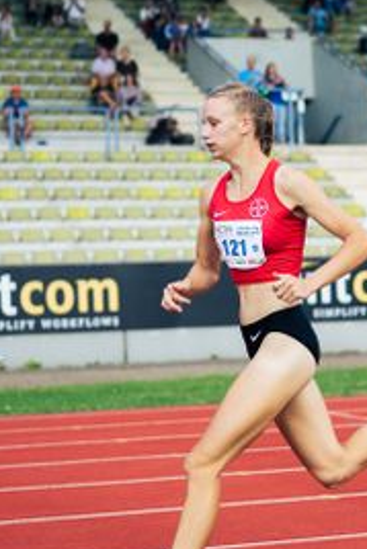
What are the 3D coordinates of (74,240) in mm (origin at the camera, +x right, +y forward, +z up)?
(-1799, 25441, 562)

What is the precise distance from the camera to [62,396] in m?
18.6

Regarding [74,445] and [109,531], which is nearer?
[109,531]

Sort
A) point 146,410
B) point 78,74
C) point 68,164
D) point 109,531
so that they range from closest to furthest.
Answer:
point 109,531 → point 146,410 → point 68,164 → point 78,74

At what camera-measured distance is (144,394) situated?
1831 centimetres

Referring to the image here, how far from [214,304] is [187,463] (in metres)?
17.4

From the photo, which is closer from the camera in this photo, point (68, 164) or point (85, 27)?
point (68, 164)

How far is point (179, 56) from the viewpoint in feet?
117

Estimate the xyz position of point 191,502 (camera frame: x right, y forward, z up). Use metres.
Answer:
(0.03, 5.96, -0.88)

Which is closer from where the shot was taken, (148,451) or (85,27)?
(148,451)

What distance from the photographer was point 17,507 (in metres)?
10.2

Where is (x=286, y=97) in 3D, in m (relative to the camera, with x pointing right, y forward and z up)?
(2.07, 30.82, 3.58)

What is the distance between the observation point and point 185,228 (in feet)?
86.6

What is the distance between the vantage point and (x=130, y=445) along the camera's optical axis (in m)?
13.6

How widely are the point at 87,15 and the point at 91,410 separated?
22263 millimetres

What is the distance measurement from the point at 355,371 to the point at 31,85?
46.2 feet

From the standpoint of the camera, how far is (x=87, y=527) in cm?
925

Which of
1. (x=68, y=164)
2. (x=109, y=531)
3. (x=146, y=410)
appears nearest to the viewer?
(x=109, y=531)

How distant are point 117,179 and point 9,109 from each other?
285cm

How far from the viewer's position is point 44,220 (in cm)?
2602

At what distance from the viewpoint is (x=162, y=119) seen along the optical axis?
29.7 metres

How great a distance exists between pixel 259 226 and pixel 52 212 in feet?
66.0

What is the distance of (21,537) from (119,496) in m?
1.65
